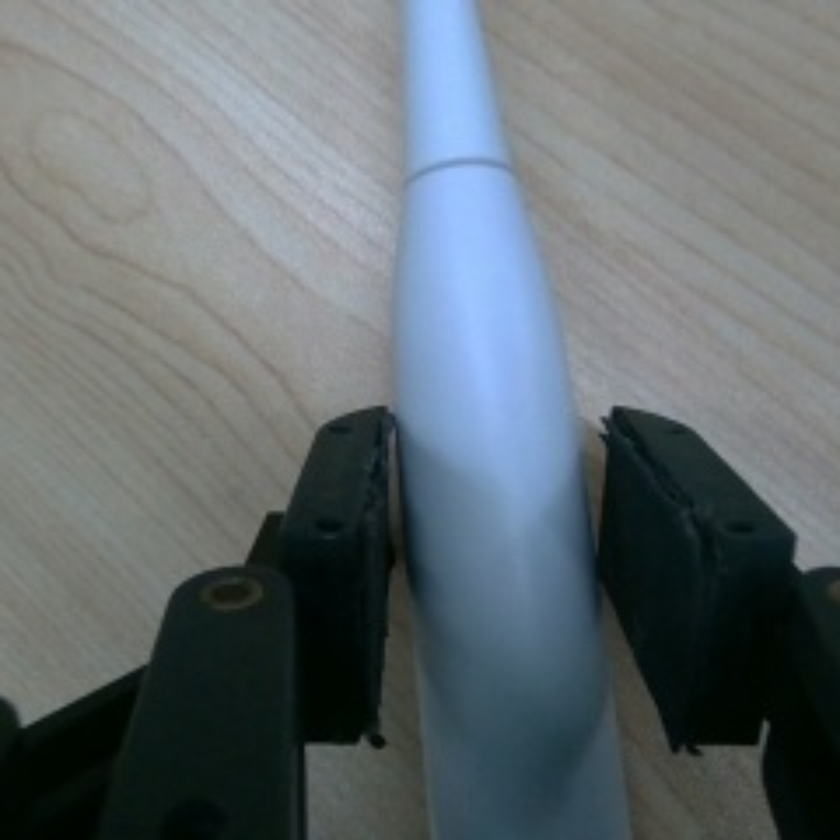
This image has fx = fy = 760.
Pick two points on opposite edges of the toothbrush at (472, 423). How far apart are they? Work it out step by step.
True size ≈ 2.1 cm
Endpoints: (399, 432), (573, 413)
Size in the image = √((573 − 399)² + (432 − 413)²) = 175 px
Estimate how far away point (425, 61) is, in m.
0.097
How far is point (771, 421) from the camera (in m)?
0.114
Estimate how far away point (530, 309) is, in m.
0.090
